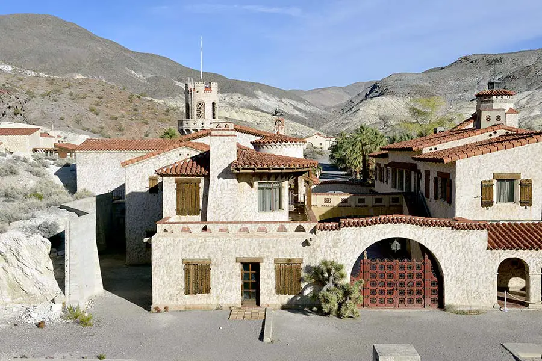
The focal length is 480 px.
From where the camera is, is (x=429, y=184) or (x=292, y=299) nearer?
(x=292, y=299)

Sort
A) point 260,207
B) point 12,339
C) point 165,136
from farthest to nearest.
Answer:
point 165,136
point 260,207
point 12,339

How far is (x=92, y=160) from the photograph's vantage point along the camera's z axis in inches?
1284

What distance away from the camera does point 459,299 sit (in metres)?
19.0

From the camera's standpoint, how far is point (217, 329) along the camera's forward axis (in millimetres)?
17359

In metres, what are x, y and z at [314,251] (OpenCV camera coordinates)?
(1.74, 2.82, 19.06)

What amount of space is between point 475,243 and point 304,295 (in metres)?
7.07

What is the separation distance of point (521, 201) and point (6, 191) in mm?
30166

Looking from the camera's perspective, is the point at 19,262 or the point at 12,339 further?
the point at 19,262

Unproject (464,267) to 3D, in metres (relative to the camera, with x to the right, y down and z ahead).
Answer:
(7.66, 3.45, 18.98)

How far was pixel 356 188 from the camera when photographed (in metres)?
37.1

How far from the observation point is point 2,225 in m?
22.9

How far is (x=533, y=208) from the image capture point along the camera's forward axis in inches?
845

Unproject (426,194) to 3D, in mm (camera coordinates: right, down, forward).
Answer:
(8197, 745, 25203)

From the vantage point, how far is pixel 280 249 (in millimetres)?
19094

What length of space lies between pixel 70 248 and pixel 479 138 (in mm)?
21642

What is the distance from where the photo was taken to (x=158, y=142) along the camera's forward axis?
3475 centimetres

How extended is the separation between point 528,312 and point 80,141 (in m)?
61.5

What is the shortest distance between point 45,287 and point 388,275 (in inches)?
589

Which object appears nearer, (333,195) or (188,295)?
(188,295)

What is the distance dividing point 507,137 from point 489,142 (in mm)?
1569

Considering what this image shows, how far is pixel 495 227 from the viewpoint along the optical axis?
20.0 meters

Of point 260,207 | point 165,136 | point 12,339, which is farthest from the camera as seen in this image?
point 165,136
